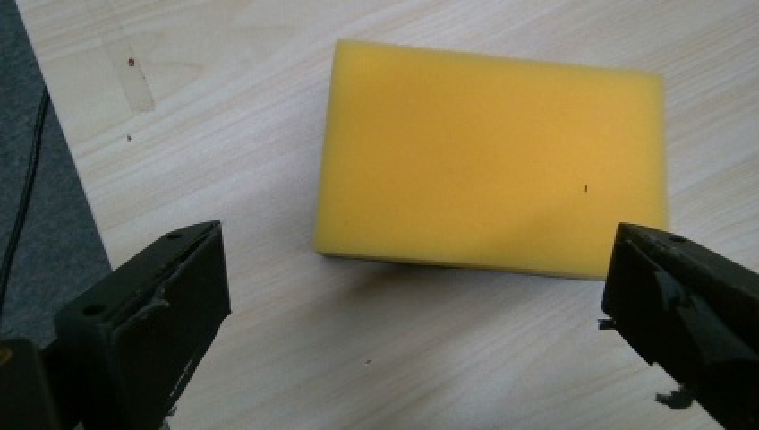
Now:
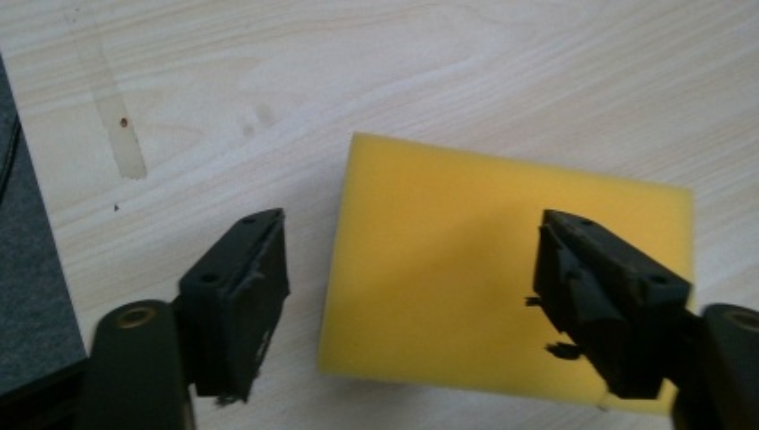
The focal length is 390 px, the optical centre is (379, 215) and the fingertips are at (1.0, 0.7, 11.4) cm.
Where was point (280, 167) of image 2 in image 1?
[277, 92]
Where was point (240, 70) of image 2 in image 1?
[235, 8]
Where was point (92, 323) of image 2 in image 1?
[114, 241]
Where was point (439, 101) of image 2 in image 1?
[424, 24]
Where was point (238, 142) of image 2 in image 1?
[237, 73]
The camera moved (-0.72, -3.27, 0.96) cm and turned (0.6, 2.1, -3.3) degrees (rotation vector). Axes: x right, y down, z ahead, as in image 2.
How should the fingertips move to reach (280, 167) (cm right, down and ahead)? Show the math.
In image 1: (277, 92)
Lens distortion: small
Without the rotation = (277, 92) rotated by (-0.6, -2.1, 3.3) degrees = (269, 89)
Disparity in y = 89 − 167 = -78 px
Pixels from centre = 89 − 215 = -126 px
Depth = (focal length × move down − pixels from centre × move ahead) / disparity = (390 × (-3.27) − (-126) × 0.96) / (-78) = (-1275.3 − (-120.96)) / (-78) = -1154.34 / (-78) = 14.8 cm
Right of the camera = (x − centre x) × depth / focal length = (280 − 379) × 14.8 / 390 = -3.8 cm
Down from the camera = (y − centre y) × depth / focal length = (167 − 215) × 14.8 / 390 = -1.8 cm
From the fingertips = (right, down, depth) − fingertips = (-3.8, -1.8, 14.8) − (1.0, 0.7, 11.4) = (-4.8, -2.5, 3.4) cm
Would the fingertips close on that exact spot? no
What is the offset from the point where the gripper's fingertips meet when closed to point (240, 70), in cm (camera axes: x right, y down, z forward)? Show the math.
In image 1: (235, 8)
Lens distortion: small
Without the rotation = (235, 8) rotated by (-0.6, -2.1, 3.3) degrees = (232, 2)
Disparity in y = 2 − 70 = -68 px
Pixels from centre = 2 − 215 = -213 px
Depth = (focal length × move down − pixels from centre × move ahead) / disparity = (390 × (-3.27) − (-213) × 0.96) / (-68) = (-1275.3 − (-204.48)) / (-68) = -1070.82 / (-68) = 15.7 cm
Right of the camera = (x − centre x) × depth / focal length = (240 − 379) × 15.7 / 390 = -5.6 cm
Down from the camera = (y − centre y) × depth / focal length = (70 − 215) × 15.7 / 390 = -5.8 cm
From the fingertips = (right, down, depth) − fingertips = (-5.6, -5.8, 15.7) − (1.0, 0.7, 11.4) = (-6.6, -6.5, 4.3) cm
Would the fingertips close on that exact spot? no
